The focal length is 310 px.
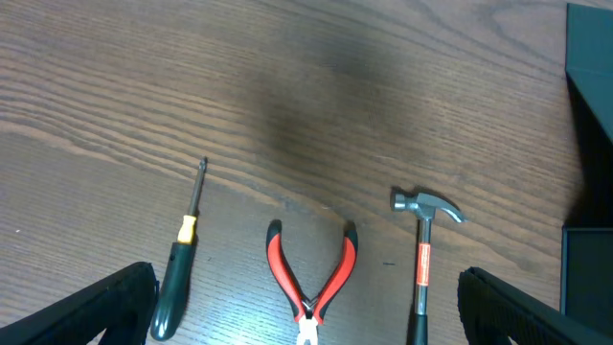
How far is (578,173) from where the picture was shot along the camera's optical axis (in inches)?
11.78

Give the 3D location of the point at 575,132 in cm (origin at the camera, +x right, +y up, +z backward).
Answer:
(26.6, 4.0, -30.7)

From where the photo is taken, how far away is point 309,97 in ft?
0.990

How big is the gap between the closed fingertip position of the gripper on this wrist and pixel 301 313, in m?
0.181

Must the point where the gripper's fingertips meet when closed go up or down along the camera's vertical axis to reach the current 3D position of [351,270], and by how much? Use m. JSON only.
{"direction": "down", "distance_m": 0.050}

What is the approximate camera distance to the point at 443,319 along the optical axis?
0.270m

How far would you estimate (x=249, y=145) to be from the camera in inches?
11.44

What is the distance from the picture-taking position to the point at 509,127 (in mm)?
304

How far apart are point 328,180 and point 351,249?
65mm

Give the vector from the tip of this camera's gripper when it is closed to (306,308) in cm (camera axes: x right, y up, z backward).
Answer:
(-0.1, -8.0, -16.5)

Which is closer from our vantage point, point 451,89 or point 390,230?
point 390,230

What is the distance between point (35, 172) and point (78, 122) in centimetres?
5.7

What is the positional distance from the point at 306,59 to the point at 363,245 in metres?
0.187

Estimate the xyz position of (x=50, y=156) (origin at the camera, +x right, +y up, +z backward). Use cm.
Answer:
(-23.6, 1.5, -28.1)

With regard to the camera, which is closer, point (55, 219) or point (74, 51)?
point (55, 219)

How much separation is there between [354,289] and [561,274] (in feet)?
0.626

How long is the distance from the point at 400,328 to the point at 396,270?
0.158 ft

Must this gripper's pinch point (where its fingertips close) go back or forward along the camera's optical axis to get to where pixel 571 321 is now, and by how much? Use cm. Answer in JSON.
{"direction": "back", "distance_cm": 3.2}

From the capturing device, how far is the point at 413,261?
0.278 m

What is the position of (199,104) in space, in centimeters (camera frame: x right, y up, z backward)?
(-10.4, 6.5, -29.6)

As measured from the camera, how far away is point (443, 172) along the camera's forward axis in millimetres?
294

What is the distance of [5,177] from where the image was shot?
10.87 inches

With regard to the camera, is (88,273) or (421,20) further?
(421,20)

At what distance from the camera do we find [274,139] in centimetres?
29.3

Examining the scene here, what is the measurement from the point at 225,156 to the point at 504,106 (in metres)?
0.278
